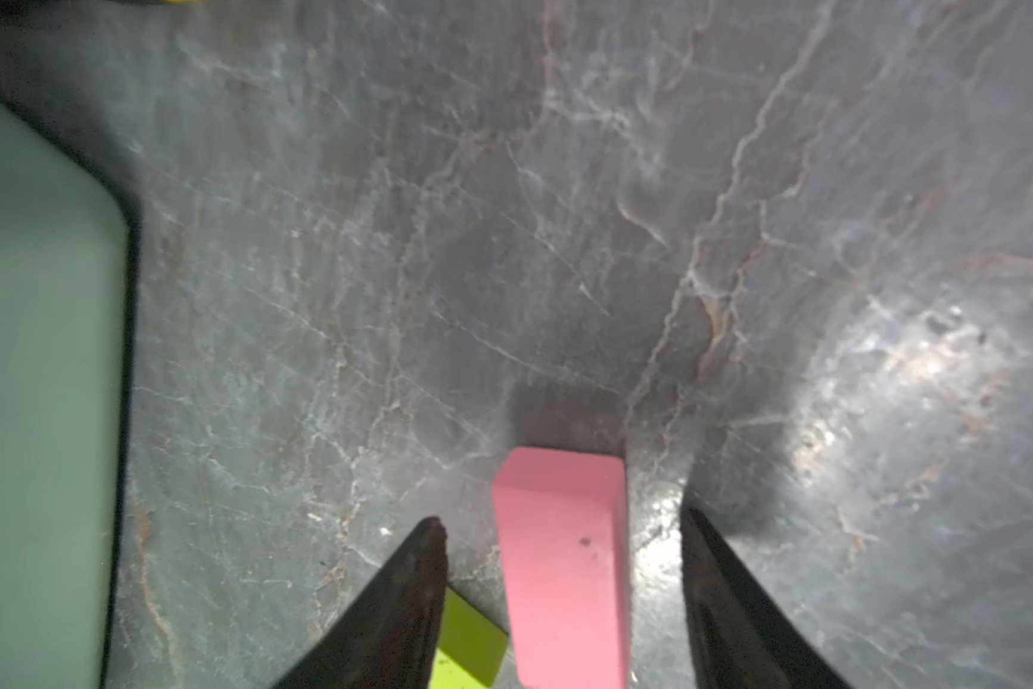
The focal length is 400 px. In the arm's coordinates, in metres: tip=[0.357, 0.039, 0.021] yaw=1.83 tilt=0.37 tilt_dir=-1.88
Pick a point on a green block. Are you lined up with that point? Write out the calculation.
Green block: pixel (471, 648)
Going straight down, the gripper lands at: (578, 514)
Offset right in the image ≈ -0.030 m
Offset up in the image ≈ -0.045 m
Image right, in the arm's axes = (cos(yaw), sin(yaw)) = (cos(1.83), sin(1.83)) = (-0.256, 0.967)
Image up, in the arm's axes = (-sin(yaw), cos(yaw)) = (-0.967, -0.256)
Move = offset right × image right + offset up × image up = -0.030 × (-0.256, 0.967) + (-0.045) × (-0.967, -0.256) = (0.051, -0.017) m
Target = tip + move = (0.357, 0.039) + (0.051, -0.017) = (0.408, 0.022) m
Distance to move = √(0.051² + (-0.017)²) = 0.054 m
Lined up (within 0.02 m)? 0.054 ≥ 0.02, so no
